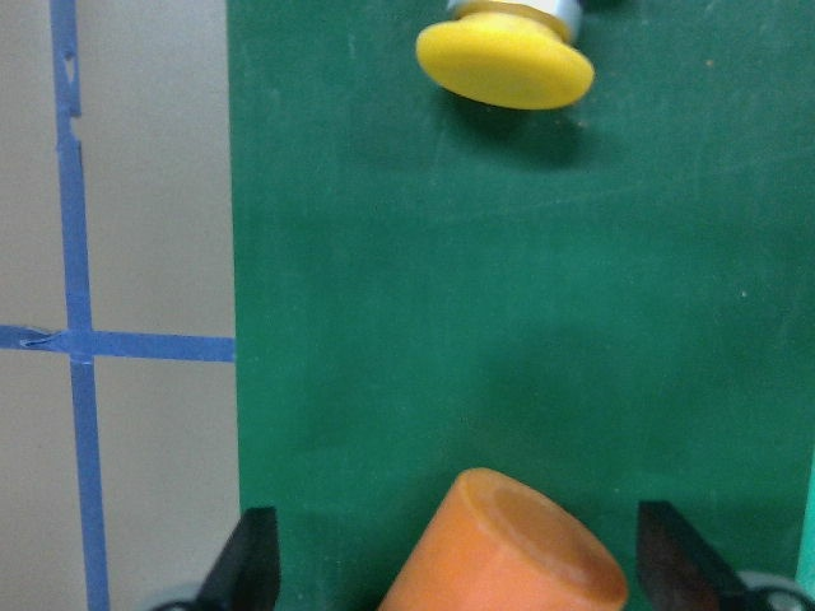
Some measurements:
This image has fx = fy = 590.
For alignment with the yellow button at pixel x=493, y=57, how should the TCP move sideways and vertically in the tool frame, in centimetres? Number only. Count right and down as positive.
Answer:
(0.7, -11.5)
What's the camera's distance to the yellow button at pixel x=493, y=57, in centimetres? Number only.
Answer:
13.1
